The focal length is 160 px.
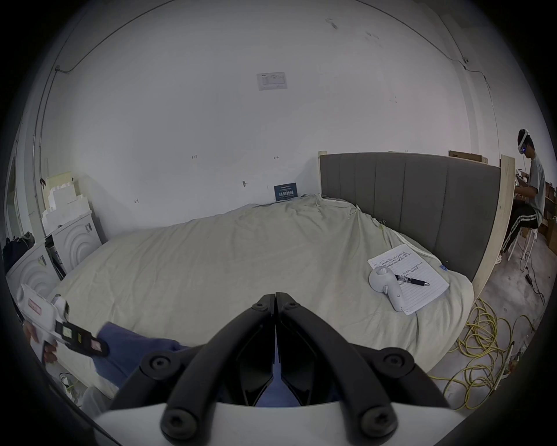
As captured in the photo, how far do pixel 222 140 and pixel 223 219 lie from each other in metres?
0.598

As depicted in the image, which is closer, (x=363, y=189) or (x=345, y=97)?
(x=363, y=189)

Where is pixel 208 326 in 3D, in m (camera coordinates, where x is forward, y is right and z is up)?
(0.316, -0.165, -0.242)

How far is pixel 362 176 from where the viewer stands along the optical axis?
0.672m

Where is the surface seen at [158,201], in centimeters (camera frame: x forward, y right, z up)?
(112.3, -99.8, 18.6)

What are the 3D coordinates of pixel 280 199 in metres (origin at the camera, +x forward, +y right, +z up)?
(1.304, 0.013, 0.190)

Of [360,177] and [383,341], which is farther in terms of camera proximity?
[360,177]

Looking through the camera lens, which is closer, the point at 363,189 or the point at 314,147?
the point at 363,189

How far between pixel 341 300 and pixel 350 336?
0.314 feet

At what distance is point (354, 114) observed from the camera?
3.760 feet

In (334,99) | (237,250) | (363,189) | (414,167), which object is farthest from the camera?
(334,99)

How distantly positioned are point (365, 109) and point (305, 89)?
1.931ft

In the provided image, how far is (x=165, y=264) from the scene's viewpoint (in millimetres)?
569

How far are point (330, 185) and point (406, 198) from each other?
623mm

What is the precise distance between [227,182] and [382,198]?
103.4 cm

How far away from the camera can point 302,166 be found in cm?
124.7

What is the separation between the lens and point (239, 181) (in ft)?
3.955

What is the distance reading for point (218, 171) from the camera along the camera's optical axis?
1.148 metres

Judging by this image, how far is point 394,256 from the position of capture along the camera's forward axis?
406mm

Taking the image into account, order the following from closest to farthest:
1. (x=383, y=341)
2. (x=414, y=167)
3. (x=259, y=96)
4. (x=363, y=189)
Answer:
(x=383, y=341), (x=414, y=167), (x=363, y=189), (x=259, y=96)

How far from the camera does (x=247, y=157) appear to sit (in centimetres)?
115.3

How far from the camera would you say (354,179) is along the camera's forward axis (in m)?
0.737

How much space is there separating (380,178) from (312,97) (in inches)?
38.61
